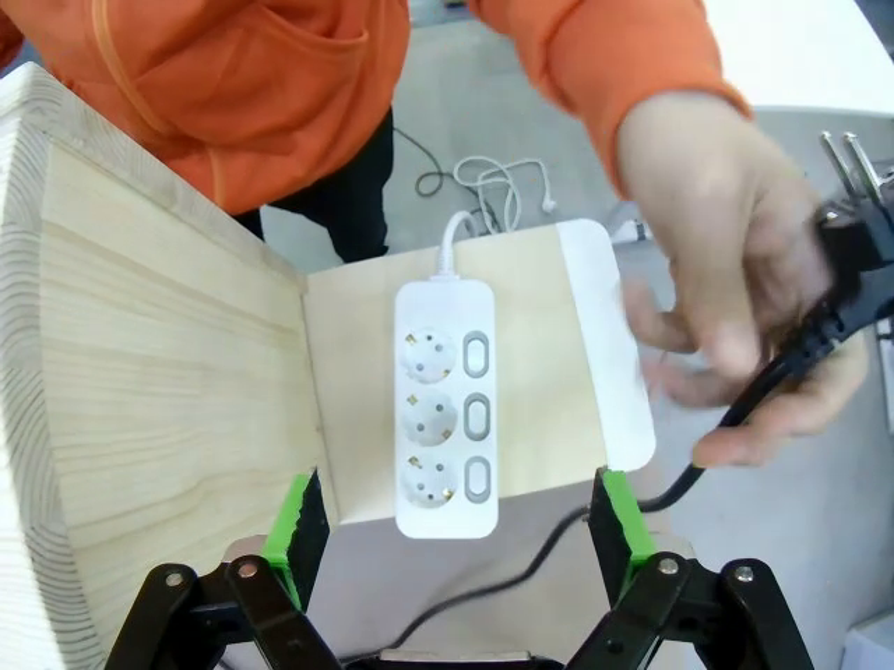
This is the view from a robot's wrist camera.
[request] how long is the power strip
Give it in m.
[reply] 0.18 m
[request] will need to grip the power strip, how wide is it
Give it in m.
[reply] 0.07 m
